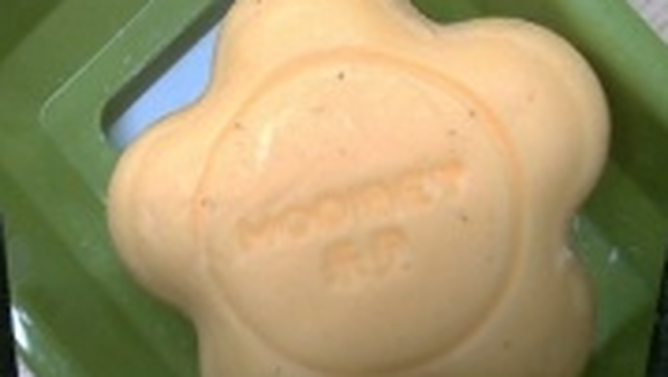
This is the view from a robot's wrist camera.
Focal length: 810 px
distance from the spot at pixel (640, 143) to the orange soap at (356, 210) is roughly 5 centimetres
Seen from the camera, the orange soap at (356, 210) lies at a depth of 9 centimetres.
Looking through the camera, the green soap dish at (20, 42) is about 13 centimetres away.
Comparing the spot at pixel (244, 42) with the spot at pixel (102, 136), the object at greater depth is the spot at pixel (102, 136).
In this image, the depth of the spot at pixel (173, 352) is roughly 13 centimetres.
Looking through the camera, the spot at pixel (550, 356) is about 9 centimetres away.
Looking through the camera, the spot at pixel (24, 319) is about 11 centimetres away.
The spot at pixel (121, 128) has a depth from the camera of 13 centimetres.
